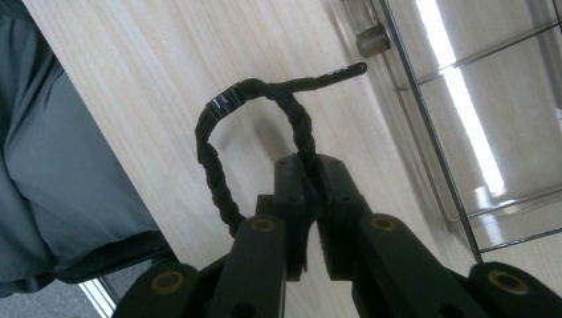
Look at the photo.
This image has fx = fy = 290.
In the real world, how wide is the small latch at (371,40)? Around 0.012 m across.
